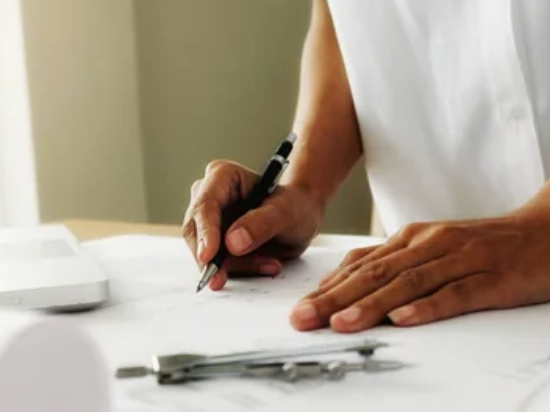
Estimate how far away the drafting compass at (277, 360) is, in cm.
42.0
